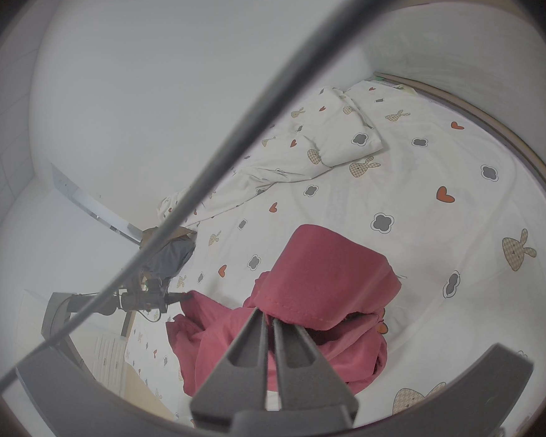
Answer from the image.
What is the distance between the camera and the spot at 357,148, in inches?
Looks like 15 inches.
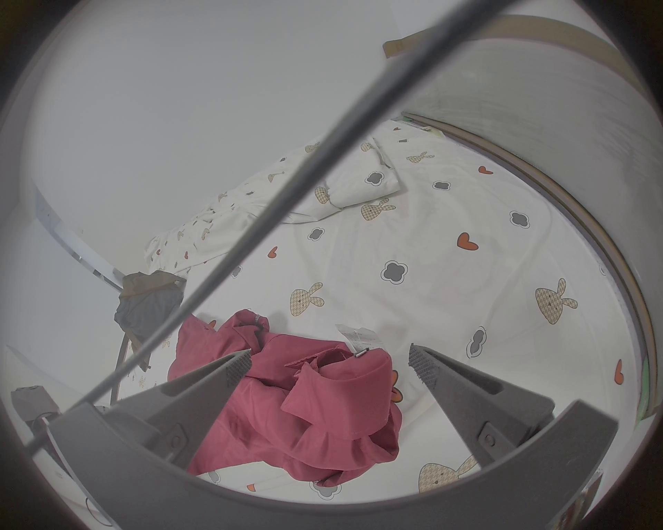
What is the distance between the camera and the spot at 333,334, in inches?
Looks like 11 inches.
